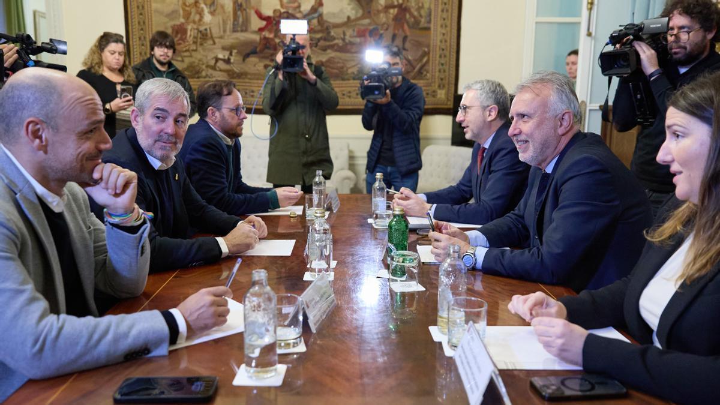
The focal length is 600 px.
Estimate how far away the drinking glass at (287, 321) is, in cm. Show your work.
Opposite edges: (289, 293), (288, 349)
Physical size ≈ 12.3 cm
Size in the image = √((289 − 288)² + (349 − 293)²) = 56 px
Depth = focal length × physical size / size in the image = 600 × 12.3 / 56 = 131.8 cm
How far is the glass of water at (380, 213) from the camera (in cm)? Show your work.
Opposite edges: (381, 199), (380, 229)
Physical size ≈ 13.5 cm
Size in the image = √((381 − 380)² + (229 − 199)²) = 30 px
Depth = focal length × physical size / size in the image = 600 × 13.5 / 30 = 270.0 cm
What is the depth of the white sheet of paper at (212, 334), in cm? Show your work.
Opposite edges: (170, 350), (231, 298)
Physical size ≈ 18.7 cm
Size in the image = √((231 − 170)² + (350 − 298)²) = 80 px
Depth = focal length × physical size / size in the image = 600 × 18.7 / 80 = 140.2 cm
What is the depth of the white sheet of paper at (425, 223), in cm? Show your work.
Opposite edges: (408, 221), (482, 225)
Physical size ≈ 33.9 cm
Size in the image = √((482 − 408)² + (225 − 221)²) = 74 px
Depth = focal length × physical size / size in the image = 600 × 33.9 / 74 = 274.9 cm
